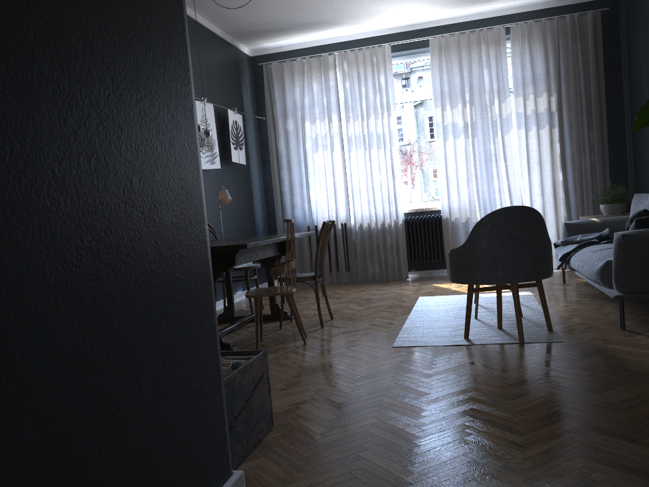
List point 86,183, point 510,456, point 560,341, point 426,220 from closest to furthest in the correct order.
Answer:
point 86,183 < point 510,456 < point 560,341 < point 426,220

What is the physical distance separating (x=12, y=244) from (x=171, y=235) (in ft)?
1.84

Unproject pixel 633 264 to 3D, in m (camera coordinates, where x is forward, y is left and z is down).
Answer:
(3.47, -1.82, 0.12)

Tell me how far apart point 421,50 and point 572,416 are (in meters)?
5.68

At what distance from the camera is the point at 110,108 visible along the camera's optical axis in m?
1.34

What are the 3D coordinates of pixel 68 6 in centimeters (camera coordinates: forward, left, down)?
(123, 53, -49)

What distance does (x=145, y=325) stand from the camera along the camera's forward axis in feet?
4.63

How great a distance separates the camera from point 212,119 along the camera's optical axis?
601 centimetres

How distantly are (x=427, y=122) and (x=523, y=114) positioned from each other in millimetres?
1154

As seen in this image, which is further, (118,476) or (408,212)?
(408,212)

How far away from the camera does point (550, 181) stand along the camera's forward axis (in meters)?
6.60

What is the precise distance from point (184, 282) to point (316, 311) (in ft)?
12.1

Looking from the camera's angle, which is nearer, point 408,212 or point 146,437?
point 146,437

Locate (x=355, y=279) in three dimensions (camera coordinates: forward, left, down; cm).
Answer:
(720, -38, 44)

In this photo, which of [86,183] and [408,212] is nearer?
[86,183]

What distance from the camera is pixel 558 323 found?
12.8 ft

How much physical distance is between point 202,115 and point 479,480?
4.75 meters

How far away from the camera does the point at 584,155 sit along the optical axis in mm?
6482

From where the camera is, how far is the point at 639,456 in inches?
73.3

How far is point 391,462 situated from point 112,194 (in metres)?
1.28

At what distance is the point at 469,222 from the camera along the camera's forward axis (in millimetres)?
6830

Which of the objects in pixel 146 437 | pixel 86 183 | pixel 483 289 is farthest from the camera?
pixel 483 289

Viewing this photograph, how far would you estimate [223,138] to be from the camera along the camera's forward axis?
6486 millimetres
